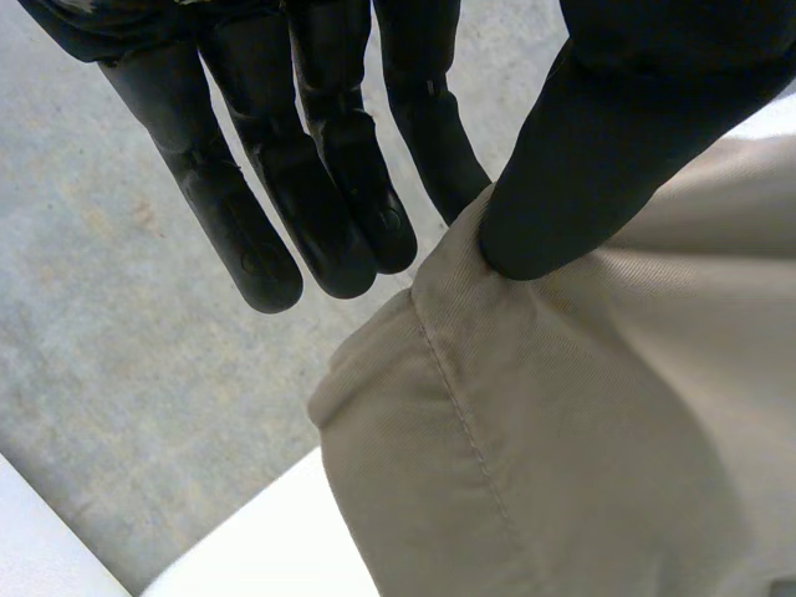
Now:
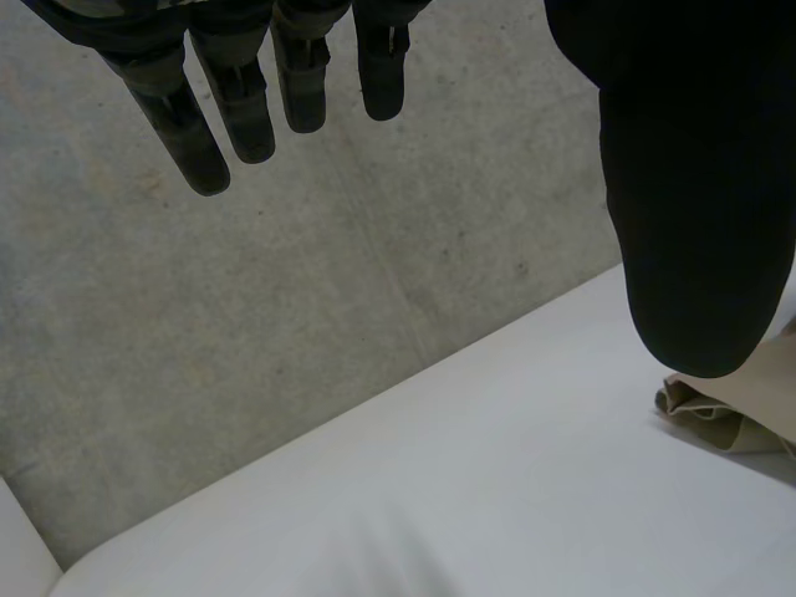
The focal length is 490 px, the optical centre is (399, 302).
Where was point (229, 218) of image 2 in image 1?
hidden
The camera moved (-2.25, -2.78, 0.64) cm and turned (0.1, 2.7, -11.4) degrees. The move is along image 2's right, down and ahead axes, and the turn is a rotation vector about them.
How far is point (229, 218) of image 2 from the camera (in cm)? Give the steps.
Match in image 1: hidden, so can't triangulate
Estimated depth ≈ 67.4 cm
